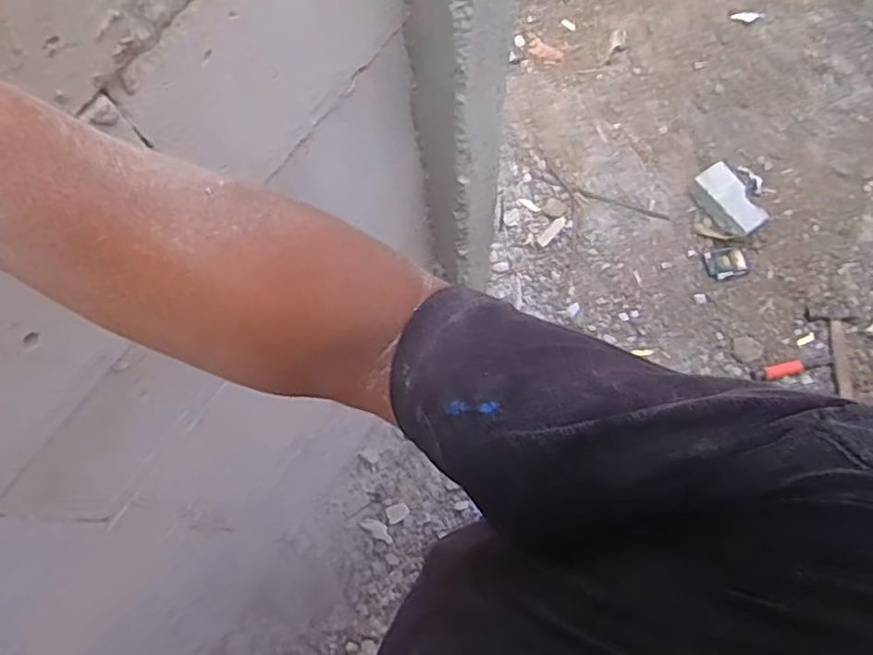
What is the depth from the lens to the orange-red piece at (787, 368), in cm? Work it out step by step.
Opposite edges: (763, 374), (804, 365)
Actual size parallel to the image plane ≈ 9.8 cm
Size in pixels = √((804 − 763)² + (374 − 365)²) = 42 px
Focal length ≈ 640 px
Depth = focal length × actual size ÷ size in pixels = 640 × 9.8 ÷ 42 = 149.3 cm
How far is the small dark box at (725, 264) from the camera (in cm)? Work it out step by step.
Opposite edges: (705, 270), (745, 257)
Actual size parallel to the image plane ≈ 10.5 cm
Size in pixels = √((745 − 705)² + (270 − 257)²) = 42 px
Depth = focal length × actual size ÷ size in pixels = 640 × 10.5 ÷ 42 = 160.0 cm
